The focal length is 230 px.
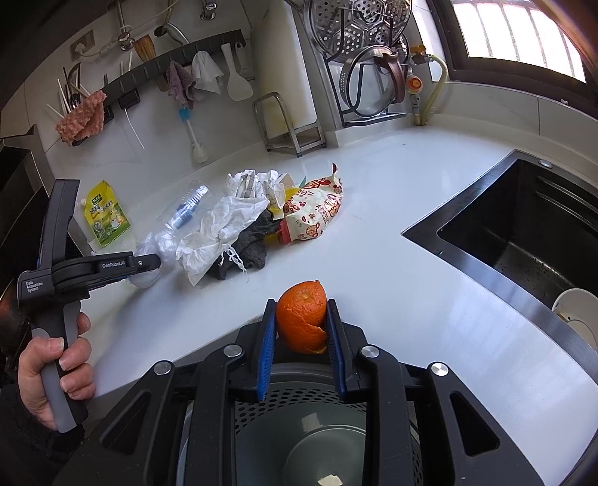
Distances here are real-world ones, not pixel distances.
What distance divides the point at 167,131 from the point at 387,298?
687mm

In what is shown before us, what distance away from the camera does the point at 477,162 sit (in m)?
0.277

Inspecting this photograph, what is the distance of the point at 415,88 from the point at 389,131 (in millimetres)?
153

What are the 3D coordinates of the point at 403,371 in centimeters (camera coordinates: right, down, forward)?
(3.6, 4.1, 6.8)

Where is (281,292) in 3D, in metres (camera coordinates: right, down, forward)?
(-0.015, 0.030, 0.183)

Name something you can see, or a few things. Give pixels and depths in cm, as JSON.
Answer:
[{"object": "round grey bin", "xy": [317, 440], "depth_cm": 29.2}]

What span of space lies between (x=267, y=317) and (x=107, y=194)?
2.338ft

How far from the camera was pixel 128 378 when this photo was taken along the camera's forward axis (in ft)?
0.469

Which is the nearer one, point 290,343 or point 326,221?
point 290,343

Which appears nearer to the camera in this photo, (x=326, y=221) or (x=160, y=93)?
(x=326, y=221)

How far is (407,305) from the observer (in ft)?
0.456

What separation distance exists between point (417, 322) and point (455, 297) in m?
0.035

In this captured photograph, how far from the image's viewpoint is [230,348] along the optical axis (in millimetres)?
77

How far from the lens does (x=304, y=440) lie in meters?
0.295

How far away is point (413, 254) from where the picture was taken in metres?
0.173

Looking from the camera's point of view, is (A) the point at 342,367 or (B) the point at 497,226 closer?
(A) the point at 342,367

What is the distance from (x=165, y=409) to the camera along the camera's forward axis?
4.7 centimetres

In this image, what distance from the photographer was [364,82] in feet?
1.382
